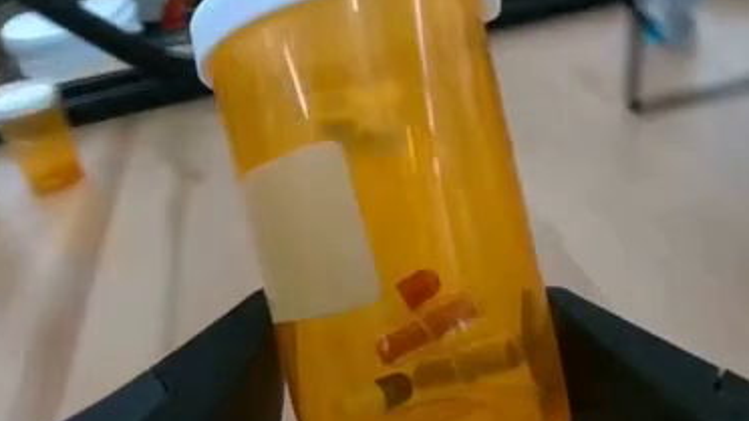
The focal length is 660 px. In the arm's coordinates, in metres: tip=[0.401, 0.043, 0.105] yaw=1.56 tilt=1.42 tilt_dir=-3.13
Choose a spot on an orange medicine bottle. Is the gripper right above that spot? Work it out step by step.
Orange medicine bottle: at (339, 33)
Spot straight below the gripper: (409, 312)
Gap right in the picture ≈ -0.003 m
Gap up in the picture ≈ -0.002 m
Picture right, in the arm's axes = (cos(yaw), sin(yaw)) = (cos(1.56), sin(1.56)) = (0.011, 1.000)
Picture up, in the arm's axes = (-sin(yaw), cos(yaw)) = (-1.000, 0.011)
Move = gap right × picture right + gap up × picture up = -0.003 × (0.011, 1.000) + (-0.002) × (-1.000, 0.011) = (0.002, -0.003) m
Goal = tip + move = (0.401, 0.043) + (0.002, -0.003) = (0.403, 0.040) m
Distance to move = √(0.002² + (-0.003)²) = 0.004 m
Lined up (within 0.02 m)? 0.004 < 0.02, so yes
